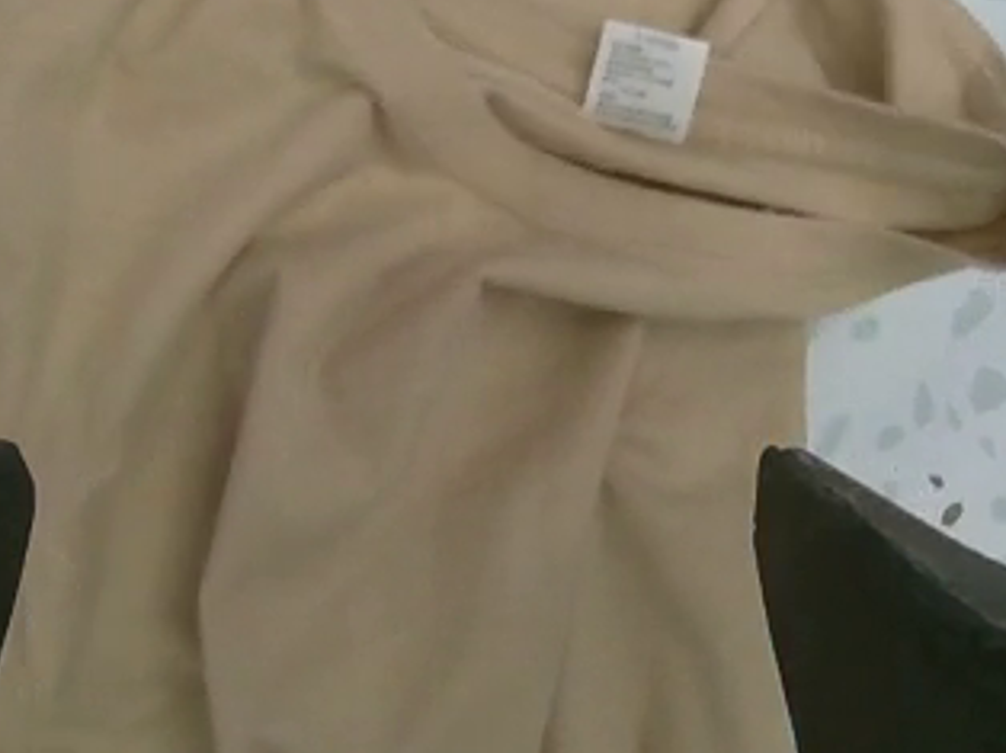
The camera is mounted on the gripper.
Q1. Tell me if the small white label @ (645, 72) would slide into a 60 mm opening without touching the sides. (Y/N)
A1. Y

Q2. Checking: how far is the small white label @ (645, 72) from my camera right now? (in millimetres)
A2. about 355 mm

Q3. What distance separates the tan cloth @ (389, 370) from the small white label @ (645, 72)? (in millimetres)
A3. about 113 mm

